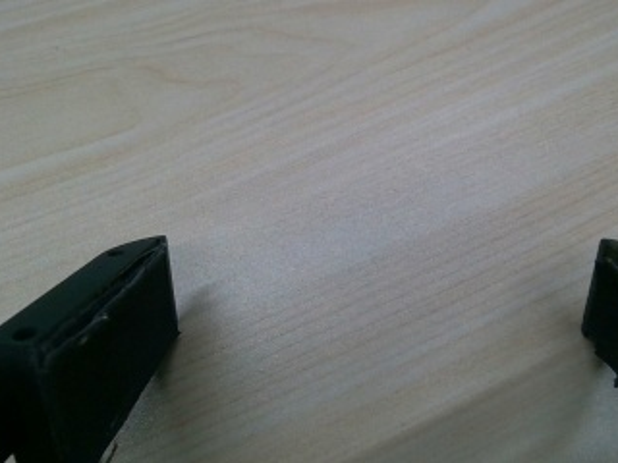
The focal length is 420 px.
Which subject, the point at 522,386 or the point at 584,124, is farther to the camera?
the point at 584,124

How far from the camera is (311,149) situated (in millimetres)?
121

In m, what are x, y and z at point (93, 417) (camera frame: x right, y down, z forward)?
(-0.033, 0.028, 0.066)

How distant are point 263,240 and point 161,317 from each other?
3.5cm

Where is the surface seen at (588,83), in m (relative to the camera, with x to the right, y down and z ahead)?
(0.088, -0.047, 0.125)

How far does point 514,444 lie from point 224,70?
131mm

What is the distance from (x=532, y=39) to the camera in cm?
13.5

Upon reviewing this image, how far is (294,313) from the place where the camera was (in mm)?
101

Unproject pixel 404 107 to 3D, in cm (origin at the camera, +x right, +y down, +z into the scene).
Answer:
(2.9, -3.8, 12.6)

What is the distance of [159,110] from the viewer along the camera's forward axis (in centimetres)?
13.1

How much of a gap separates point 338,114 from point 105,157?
0.07 m

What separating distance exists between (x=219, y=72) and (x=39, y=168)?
60 mm

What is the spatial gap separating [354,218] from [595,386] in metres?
0.07

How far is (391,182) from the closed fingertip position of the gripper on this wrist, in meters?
0.02

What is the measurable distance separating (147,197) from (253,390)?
6.0 cm

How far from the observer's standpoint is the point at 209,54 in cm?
14.1

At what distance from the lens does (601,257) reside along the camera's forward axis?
0.08m

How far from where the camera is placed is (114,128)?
0.426 ft

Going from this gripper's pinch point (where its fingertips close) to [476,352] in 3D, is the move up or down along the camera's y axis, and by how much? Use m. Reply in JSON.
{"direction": "down", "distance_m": 0.020}

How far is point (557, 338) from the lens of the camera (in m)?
0.09

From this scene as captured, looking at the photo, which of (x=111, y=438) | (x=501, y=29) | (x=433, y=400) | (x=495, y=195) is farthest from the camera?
(x=501, y=29)

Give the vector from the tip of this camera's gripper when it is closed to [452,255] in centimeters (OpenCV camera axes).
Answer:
(1.8, -0.1, -0.8)

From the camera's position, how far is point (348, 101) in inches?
5.04

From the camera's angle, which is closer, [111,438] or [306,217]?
[111,438]

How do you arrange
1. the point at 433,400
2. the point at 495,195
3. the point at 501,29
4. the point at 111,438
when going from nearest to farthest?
the point at 111,438 → the point at 433,400 → the point at 495,195 → the point at 501,29

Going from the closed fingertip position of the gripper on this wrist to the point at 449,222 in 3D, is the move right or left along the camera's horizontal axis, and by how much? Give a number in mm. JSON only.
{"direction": "right", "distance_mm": 18}

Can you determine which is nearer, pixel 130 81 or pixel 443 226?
pixel 443 226
